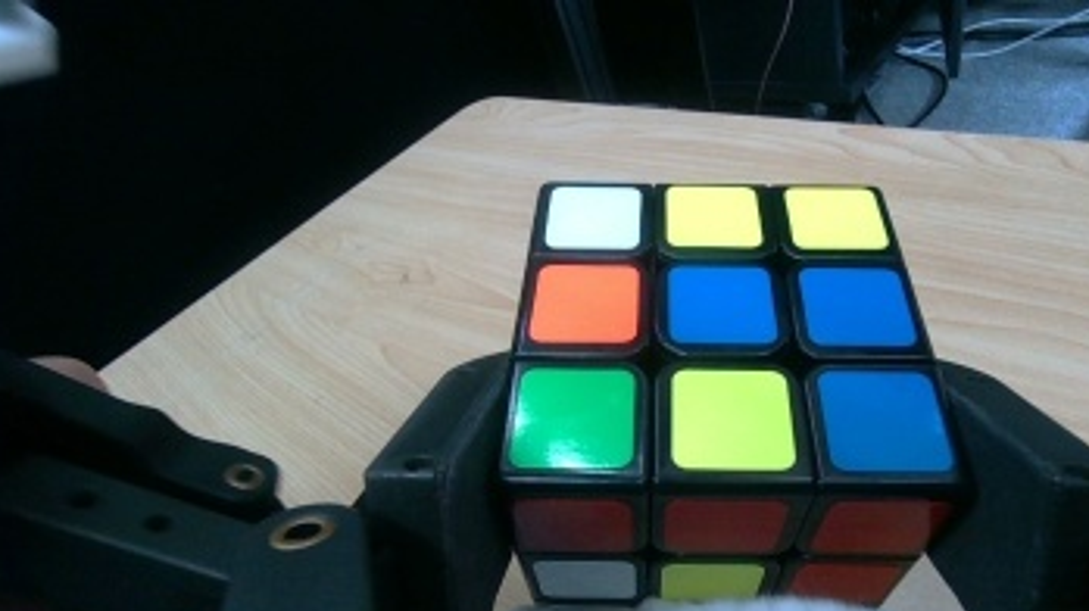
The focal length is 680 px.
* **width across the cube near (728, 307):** 1.9 inches
